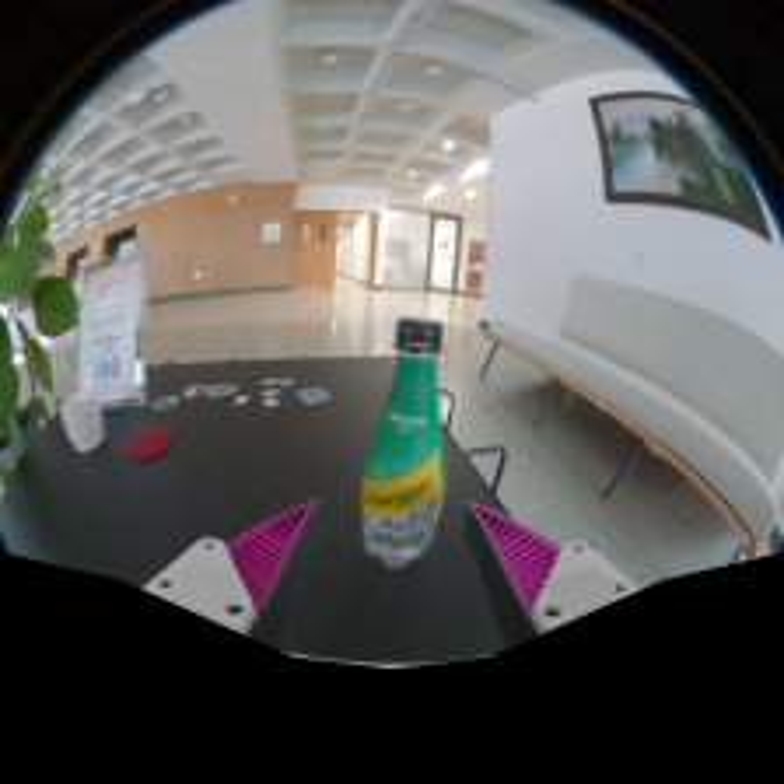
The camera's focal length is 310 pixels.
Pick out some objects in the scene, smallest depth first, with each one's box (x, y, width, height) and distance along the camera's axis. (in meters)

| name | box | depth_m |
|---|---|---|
| green plastic bottle | [360, 318, 88, 252] | 0.196 |
| red round coaster | [126, 430, 46, 32] | 0.345 |
| small sticker | [298, 388, 34, 18] | 0.568 |
| wooden door | [294, 210, 42, 80] | 6.688 |

